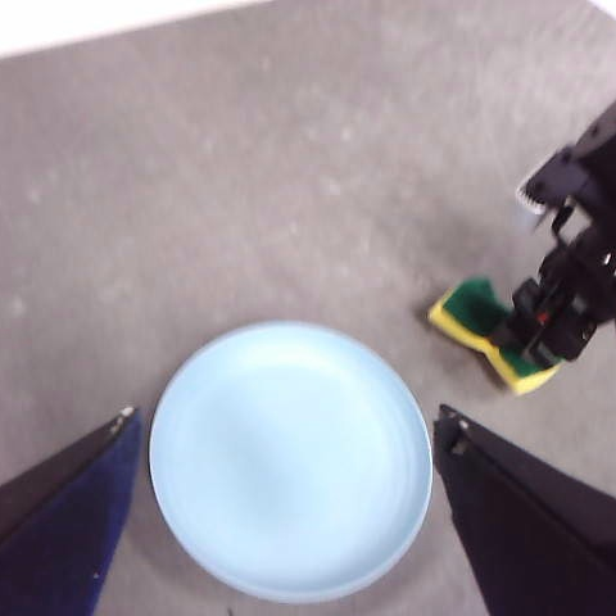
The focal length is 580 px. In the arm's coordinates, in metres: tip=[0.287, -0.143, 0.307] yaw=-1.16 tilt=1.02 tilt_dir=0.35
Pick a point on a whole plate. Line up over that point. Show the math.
Whole plate: at (291, 460)
Spot straight below the gripper: below the image
Offset right in the image ≈ 0.031 m
Offset up in the image ≈ 0.118 m
Image right, in the arm's axes = (cos(yaw), sin(yaw)) = (cos(-1.16), sin(-1.16)) = (0.399, -0.917)
Image up, in the arm's axes = (-sin(yaw), cos(yaw)) = (0.917, 0.399)
Move = offset right × image right + offset up × image up = 0.031 × (0.399, -0.917) + 0.118 × (0.917, 0.399) = (0.121, 0.019) m
New position = tip + move = (0.287, -0.143) + (0.121, 0.019) = (0.408, -0.124) m
Length of the move = √(0.121² + 0.019²) = 0.122 m
Lined up already (within 0.02 m)? 0.122 ≥ 0.02, so no
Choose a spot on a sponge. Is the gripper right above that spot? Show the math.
Sponge: at (481, 321)
Spot straight below the gripper: below the image
Offset right in the image ≈ 0.190 m
Offset up in the image ≈ 0.236 m
Image right, in the arm's axes = (cos(yaw), sin(yaw)) = (cos(-1.16), sin(-1.16)) = (0.399, -0.917)
Image up, in the arm's axes = (-sin(yaw), cos(yaw)) = (0.917, 0.399)
Move = offset right × image right + offset up × image up = 0.190 × (0.399, -0.917) + 0.236 × (0.917, 0.399) = (0.292, -0.080) m
New position = tip + move = (0.287, -0.143) + (0.292, -0.080) = (0.579, -0.223) m
Length of the move = √(0.292² + (-0.080)²) = 0.303 m
Lined up (within 0.02 m)? 0.303 ≥ 0.02, so no
